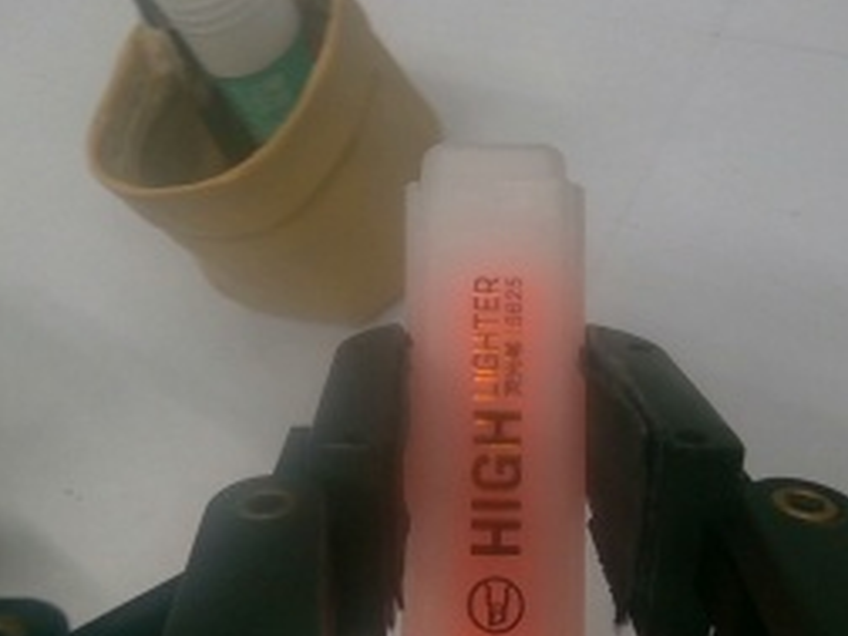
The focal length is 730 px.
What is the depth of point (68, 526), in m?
0.230
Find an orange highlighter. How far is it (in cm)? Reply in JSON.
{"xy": [492, 604], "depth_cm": 8.6}
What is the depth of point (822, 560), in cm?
6.3
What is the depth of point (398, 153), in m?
0.196
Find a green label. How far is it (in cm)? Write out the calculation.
Location: (260, 92)
Endpoints: (237, 112), (303, 79)
Span in pixels = sqrt((303 - 237)^2 + (112 - 79)^2) = 74 px
True span: about 1.8 cm
Depth = focal length * true span / span in pixels = 730 * 1.8 / 74 = 17.8 cm
